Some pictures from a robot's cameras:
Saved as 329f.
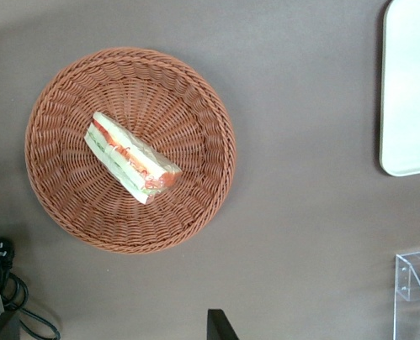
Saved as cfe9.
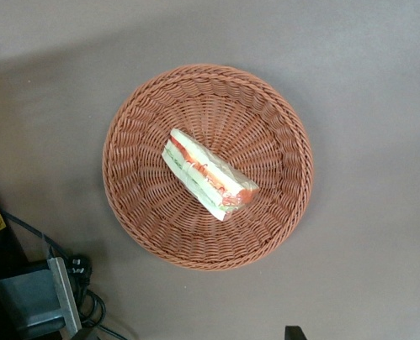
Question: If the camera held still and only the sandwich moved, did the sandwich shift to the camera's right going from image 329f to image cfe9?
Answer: yes

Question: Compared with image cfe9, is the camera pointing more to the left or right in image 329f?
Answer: right

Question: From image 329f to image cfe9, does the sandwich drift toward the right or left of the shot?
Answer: right

